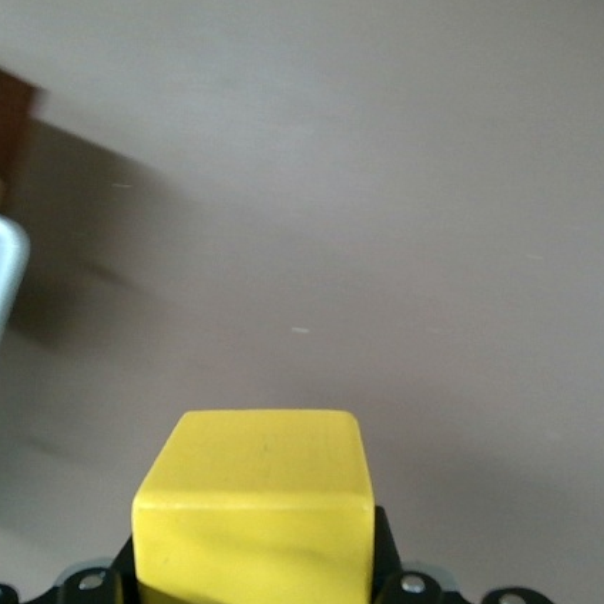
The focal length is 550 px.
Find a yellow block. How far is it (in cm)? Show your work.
Location: (254, 503)
Edge pixels: (134, 542), (372, 542)
Span in the image = 372 - 134 = 238 px
True span ≈ 4.9 cm
Depth = focal length × true span / span in the image = 550 × 4.9 / 238 = 11.3 cm
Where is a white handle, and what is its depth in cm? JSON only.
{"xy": [7, 241], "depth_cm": 33.2}
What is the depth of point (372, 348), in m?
0.444
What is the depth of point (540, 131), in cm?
40.7
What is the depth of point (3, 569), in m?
0.510
